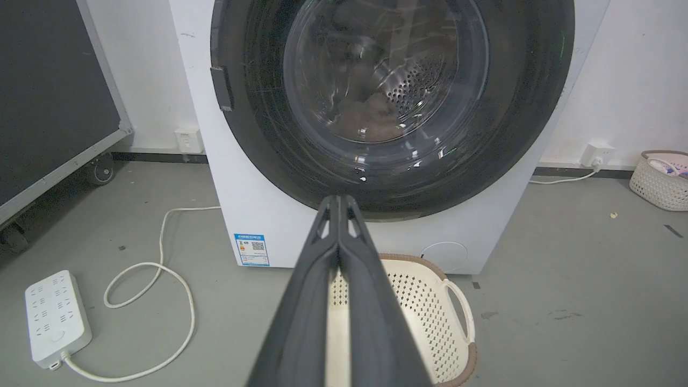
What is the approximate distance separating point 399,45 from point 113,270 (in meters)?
0.87

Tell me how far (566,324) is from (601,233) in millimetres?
450

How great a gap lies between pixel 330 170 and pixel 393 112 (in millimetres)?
153

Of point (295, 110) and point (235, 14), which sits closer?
point (235, 14)

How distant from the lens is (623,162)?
3.507 feet

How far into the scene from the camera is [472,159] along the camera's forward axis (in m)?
0.43

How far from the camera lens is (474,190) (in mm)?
456

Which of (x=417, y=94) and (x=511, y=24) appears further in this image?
(x=417, y=94)

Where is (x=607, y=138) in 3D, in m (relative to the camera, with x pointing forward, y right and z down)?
(1.012, 1.074, -0.201)

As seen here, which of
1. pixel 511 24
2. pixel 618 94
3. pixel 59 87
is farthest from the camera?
pixel 618 94

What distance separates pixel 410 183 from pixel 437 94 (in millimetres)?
159

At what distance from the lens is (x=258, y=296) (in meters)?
0.62

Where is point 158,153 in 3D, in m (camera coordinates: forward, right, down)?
(1.116, -0.800, -0.149)

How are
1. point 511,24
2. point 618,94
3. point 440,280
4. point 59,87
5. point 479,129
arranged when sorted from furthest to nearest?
point 618,94, point 59,87, point 440,280, point 479,129, point 511,24

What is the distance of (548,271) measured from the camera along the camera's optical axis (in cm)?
70.3

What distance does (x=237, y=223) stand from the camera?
0.57 m

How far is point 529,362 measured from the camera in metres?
0.52

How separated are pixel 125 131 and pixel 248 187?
88.0cm

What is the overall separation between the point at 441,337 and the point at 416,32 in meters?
0.53

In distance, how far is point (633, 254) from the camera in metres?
0.75

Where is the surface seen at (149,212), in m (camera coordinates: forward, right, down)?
(0.868, -0.653, 0.082)

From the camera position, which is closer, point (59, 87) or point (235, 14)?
point (235, 14)

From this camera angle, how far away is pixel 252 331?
55.3 centimetres
